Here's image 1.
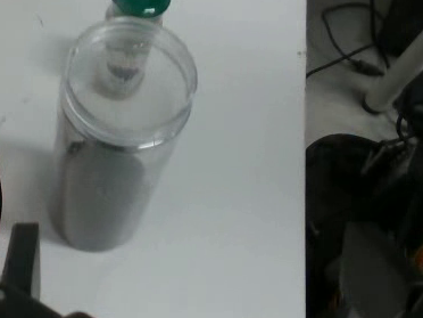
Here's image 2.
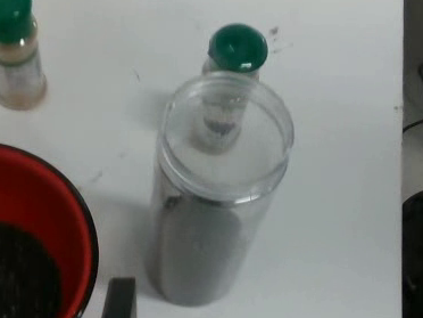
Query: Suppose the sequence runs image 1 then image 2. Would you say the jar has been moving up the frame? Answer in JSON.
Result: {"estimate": "no"}
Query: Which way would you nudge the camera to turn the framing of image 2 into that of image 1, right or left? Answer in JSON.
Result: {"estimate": "right"}
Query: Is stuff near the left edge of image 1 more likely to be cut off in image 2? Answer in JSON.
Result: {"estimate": "no"}
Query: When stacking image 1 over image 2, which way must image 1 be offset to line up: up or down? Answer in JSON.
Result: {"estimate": "down"}
